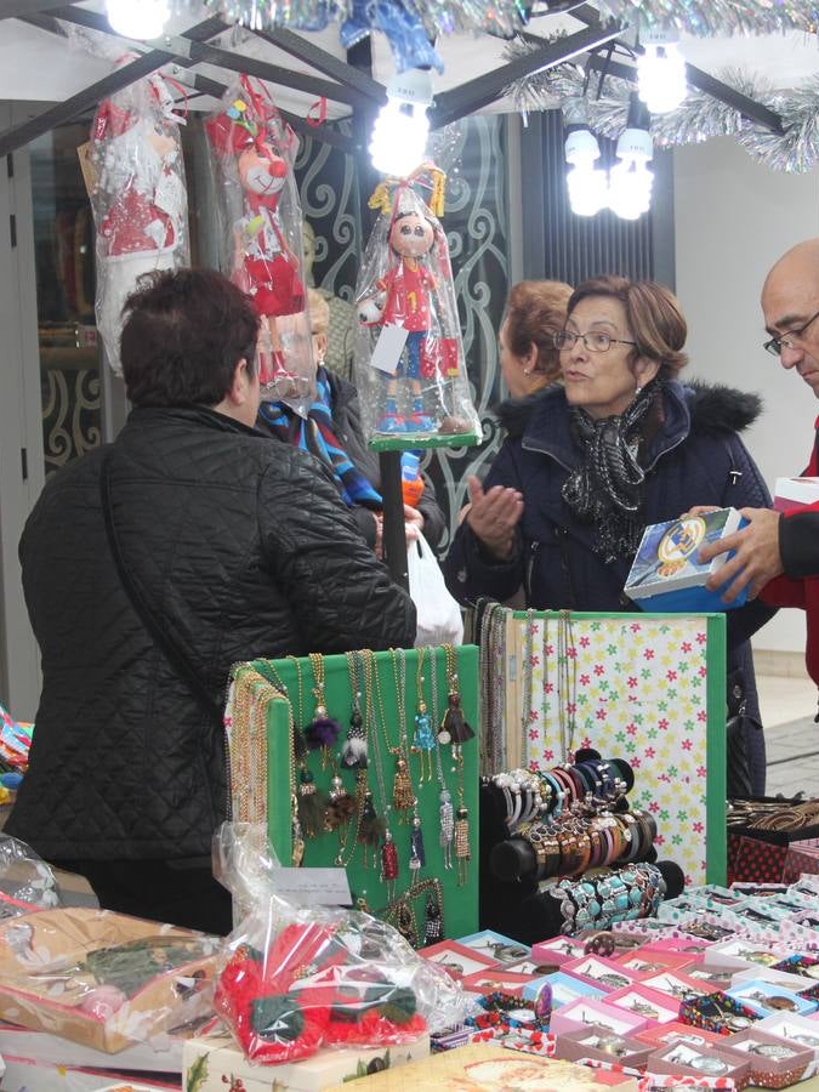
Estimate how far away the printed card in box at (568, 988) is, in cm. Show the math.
Endpoints: (522, 989), (605, 995)
Actual size ≈ 10.7 cm
Apparent size = √((605 − 522)² + (995 − 989)²) = 83 px
Focal length ≈ 1730 px
Depth = focal length × actual size / apparent size = 1730 × 10.7 / 83 = 223.0 cm
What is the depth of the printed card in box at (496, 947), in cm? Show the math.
Endpoints: (453, 940), (530, 952)
Actual size ≈ 11.2 cm
Apparent size = √((530 − 453)² + (952 − 940)²) = 78 px
Depth = focal length × actual size / apparent size = 1730 × 11.2 / 78 = 248.4 cm
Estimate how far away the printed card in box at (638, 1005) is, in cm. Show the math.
Endpoints: (614, 991), (678, 1018)
Actual size ≈ 8.9 cm
Apparent size = √((678 − 614)² + (1018 − 991)²) = 69 px
Depth = focal length × actual size / apparent size = 1730 × 8.9 / 69 = 223.1 cm
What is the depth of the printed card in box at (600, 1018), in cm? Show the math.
Endpoints: (550, 1019), (648, 1020)
Actual size ≈ 12.1 cm
Apparent size = √((648 − 550)² + (1020 − 1019)²) = 98 px
Depth = focal length × actual size / apparent size = 1730 × 12.1 / 98 = 213.6 cm
